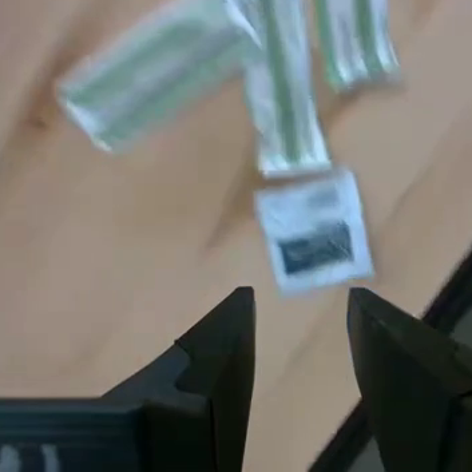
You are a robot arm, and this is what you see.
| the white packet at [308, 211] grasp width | 5.3 centimeters. |
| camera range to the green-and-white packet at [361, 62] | 21.5 centimeters. |
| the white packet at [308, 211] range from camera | 22.6 centimeters. |
